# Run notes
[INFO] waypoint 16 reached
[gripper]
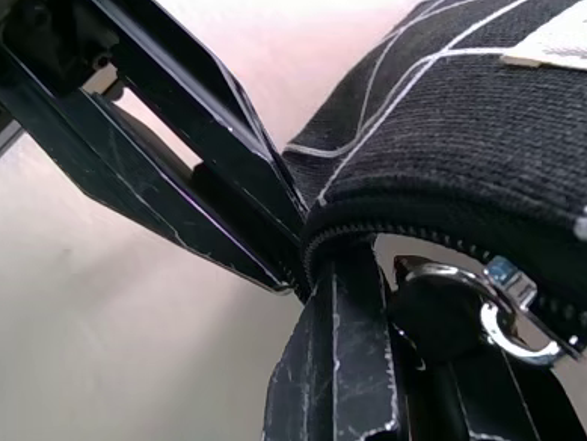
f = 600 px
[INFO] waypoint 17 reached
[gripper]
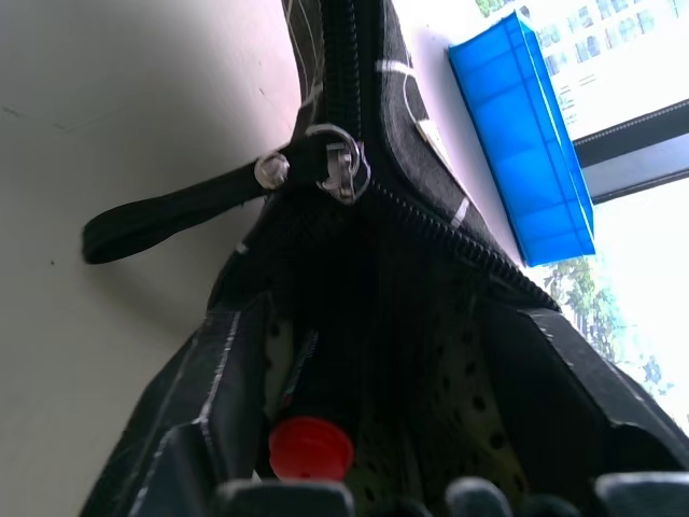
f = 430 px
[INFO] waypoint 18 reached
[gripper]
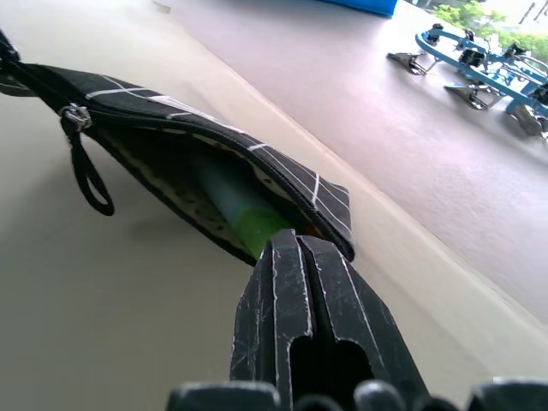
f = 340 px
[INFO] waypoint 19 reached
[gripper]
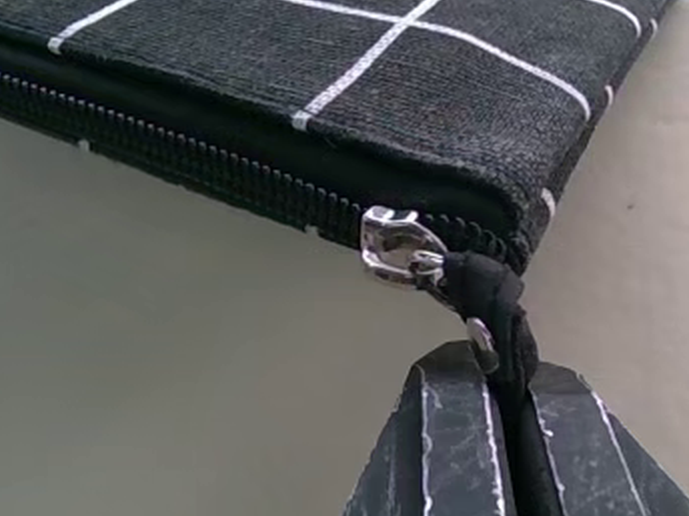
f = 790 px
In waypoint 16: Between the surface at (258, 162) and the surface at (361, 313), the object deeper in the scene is the surface at (258, 162).
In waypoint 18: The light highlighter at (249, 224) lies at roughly 15 centimetres from the camera.
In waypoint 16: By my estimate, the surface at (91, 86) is 12 centimetres from the camera.
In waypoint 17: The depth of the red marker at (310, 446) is 9 centimetres.
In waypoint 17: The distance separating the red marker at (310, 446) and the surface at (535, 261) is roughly 51 centimetres.
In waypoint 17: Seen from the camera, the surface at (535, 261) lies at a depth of 53 centimetres.
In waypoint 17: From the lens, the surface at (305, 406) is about 9 centimetres away.
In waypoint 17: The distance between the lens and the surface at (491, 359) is 9 centimetres.
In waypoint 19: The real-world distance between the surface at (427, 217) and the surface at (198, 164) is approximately 3 centimetres.
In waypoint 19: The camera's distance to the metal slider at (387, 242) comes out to 9 centimetres.
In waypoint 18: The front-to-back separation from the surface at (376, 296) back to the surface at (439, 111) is 27 centimetres.
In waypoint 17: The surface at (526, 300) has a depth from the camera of 8 centimetres.
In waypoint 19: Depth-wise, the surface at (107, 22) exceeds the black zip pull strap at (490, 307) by 4 centimetres.
